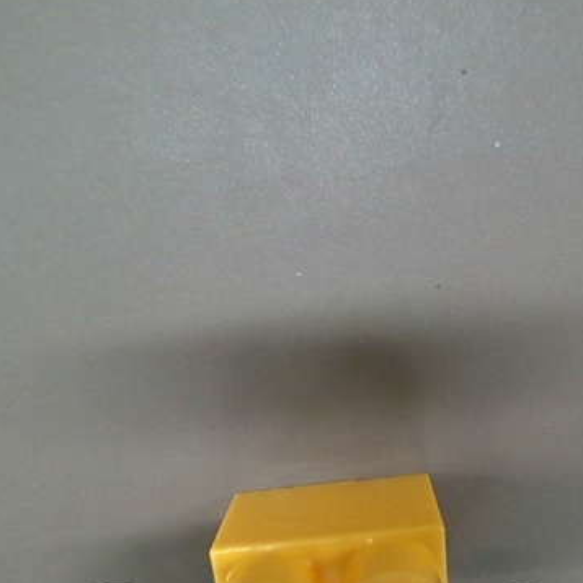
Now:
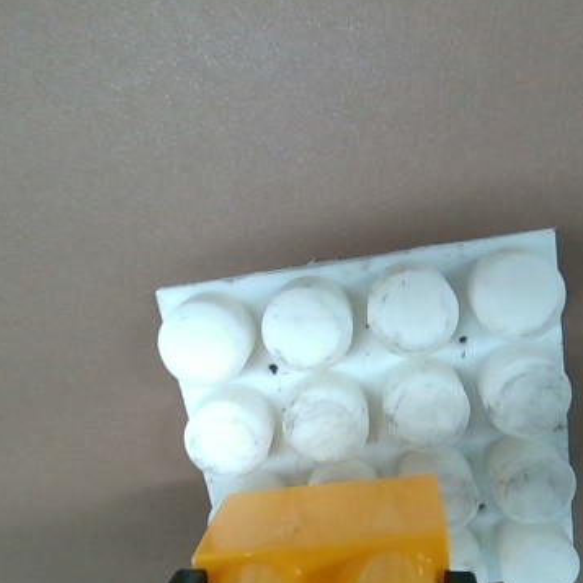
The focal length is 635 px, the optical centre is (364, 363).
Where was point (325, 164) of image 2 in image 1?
out of view
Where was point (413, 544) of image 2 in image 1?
moved
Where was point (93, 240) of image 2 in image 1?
out of view
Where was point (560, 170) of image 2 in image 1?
out of view
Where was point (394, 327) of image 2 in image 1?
out of view
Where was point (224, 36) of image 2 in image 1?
out of view
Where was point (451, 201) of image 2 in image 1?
out of view
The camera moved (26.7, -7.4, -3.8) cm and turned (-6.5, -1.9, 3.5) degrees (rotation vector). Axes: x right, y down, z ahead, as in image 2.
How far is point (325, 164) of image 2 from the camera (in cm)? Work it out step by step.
Same point in image 1: out of view, so can't triangulate
Depth ≈ 19.5 cm
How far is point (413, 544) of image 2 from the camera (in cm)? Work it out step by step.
Same point in image 1: it moved, so can't triangulate
Depth ≈ 15.0 cm
